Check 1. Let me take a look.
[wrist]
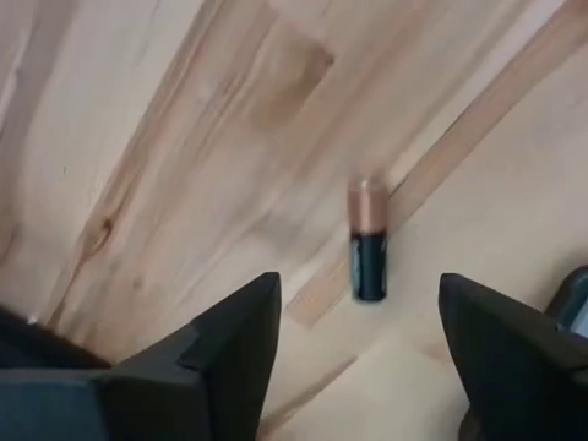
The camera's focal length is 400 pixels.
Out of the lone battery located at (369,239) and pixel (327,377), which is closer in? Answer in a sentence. In the depth comparison of the lone battery located at (369,239) and pixel (327,377), the closer one is the lone battery located at (369,239).
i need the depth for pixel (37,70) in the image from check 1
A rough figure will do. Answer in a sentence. The camera sees pixel (37,70) in the image from check 1 at a depth of 6 inches.
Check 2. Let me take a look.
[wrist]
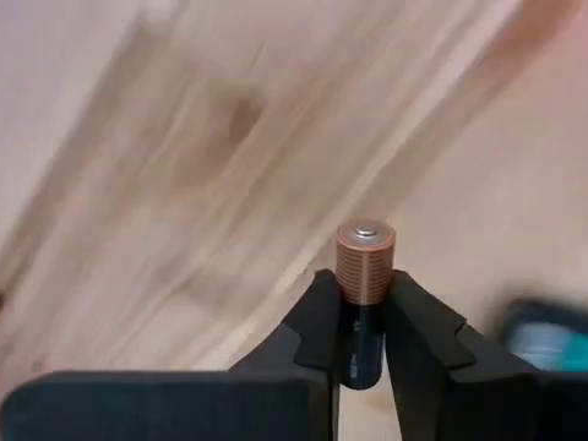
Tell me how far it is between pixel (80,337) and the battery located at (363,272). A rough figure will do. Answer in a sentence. The vector from pixel (80,337) to the battery located at (363,272) has a length of 5 inches.
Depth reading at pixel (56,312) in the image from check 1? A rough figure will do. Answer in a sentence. Pixel (56,312) in the image from check 1 appears at a camera distance of 8 inches.
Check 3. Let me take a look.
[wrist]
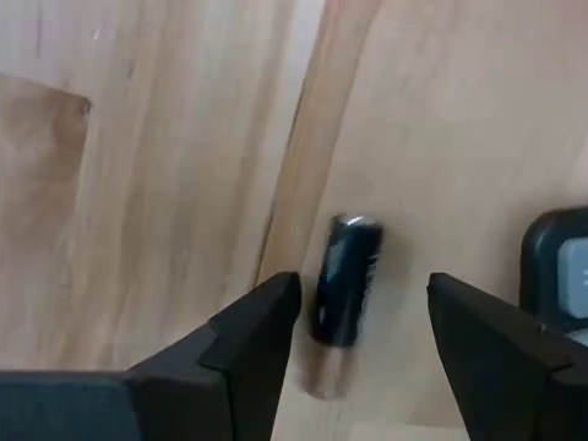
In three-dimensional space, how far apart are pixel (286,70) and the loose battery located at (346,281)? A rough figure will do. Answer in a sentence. A string stretched from pixel (286,70) to the loose battery located at (346,281) would measure 2 inches.
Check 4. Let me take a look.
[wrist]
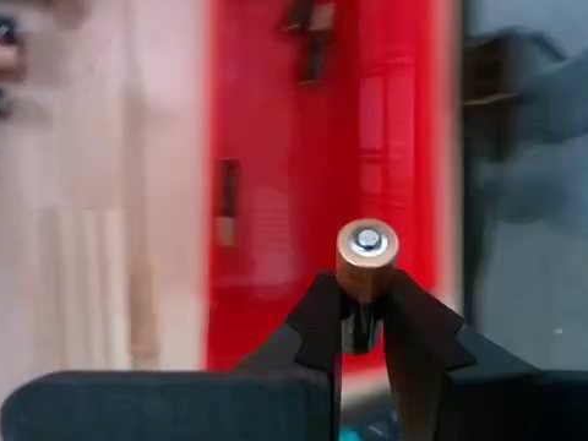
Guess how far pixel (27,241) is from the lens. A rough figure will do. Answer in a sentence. Pixel (27,241) sits 8 inches from the camera.
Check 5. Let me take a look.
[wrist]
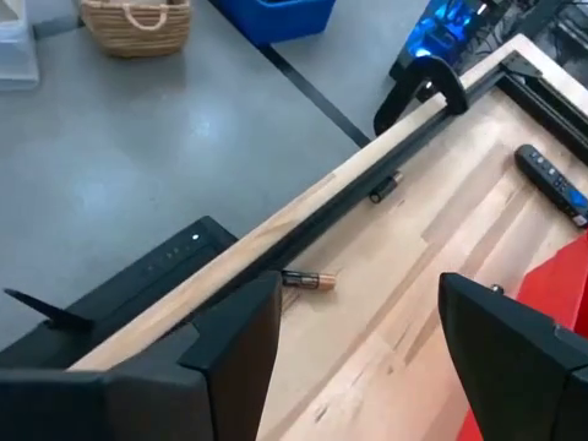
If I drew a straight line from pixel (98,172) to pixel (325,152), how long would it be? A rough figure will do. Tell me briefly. Straight-line distance, pixel (98,172) to pixel (325,152): 31 inches.
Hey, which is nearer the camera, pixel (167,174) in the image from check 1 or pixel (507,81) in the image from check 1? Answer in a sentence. Measured from the camera, the closer of pixel (167,174) in the image from check 1 and pixel (507,81) in the image from check 1 is pixel (507,81) in the image from check 1.
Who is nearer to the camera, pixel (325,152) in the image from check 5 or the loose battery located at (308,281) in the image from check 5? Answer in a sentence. Weighing pixel (325,152) in the image from check 5 against the loose battery located at (308,281) in the image from check 5 for camera distance, the nearer is the loose battery located at (308,281) in the image from check 5.
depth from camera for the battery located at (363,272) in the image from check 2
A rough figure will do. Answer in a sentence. Looking through the camera, the battery located at (363,272) in the image from check 2 is about 4 inches away.
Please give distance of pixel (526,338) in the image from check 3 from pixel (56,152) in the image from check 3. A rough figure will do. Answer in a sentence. Pixel (56,152) in the image from check 3 lies at a distance from pixel (526,338) in the image from check 3 of about 4 inches.
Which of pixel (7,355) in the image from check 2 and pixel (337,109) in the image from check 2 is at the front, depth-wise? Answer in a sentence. Measured from the camera, the closer of pixel (7,355) in the image from check 2 and pixel (337,109) in the image from check 2 is pixel (337,109) in the image from check 2.
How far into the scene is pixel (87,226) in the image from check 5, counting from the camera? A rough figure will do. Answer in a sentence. Pixel (87,226) in the image from check 5 lies at roughly 48 inches from the camera.
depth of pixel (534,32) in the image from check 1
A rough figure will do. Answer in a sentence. The camera sees pixel (534,32) in the image from check 1 at a depth of 5 inches.
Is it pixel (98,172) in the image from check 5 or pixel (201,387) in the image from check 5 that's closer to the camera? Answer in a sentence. Comparing pixel (98,172) in the image from check 5 and pixel (201,387) in the image from check 5, the smaller distance from the camera belongs to pixel (201,387) in the image from check 5.
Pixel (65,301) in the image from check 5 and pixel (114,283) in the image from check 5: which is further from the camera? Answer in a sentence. Of pixel (65,301) in the image from check 5 and pixel (114,283) in the image from check 5, the one sitting further away is pixel (65,301) in the image from check 5.
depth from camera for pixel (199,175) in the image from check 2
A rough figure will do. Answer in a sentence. The estimated depth of pixel (199,175) in the image from check 2 from the camera is 5 inches.
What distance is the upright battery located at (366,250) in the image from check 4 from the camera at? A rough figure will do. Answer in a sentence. The upright battery located at (366,250) in the image from check 4 sits 3 inches from the camera.
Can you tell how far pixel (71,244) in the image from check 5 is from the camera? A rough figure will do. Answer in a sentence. Pixel (71,244) in the image from check 5 lies at roughly 46 inches from the camera.
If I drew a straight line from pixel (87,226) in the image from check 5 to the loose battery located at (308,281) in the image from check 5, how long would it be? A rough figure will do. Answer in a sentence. distance from pixel (87,226) in the image from check 5 to the loose battery located at (308,281) in the image from check 5 is roughly 42 inches
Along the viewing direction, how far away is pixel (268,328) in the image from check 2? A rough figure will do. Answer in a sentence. The estimated depth of pixel (268,328) in the image from check 2 from the camera is 6 inches.
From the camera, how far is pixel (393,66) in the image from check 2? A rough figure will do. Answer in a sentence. In camera coordinates, pixel (393,66) in the image from check 2 has a depth of 5 inches.
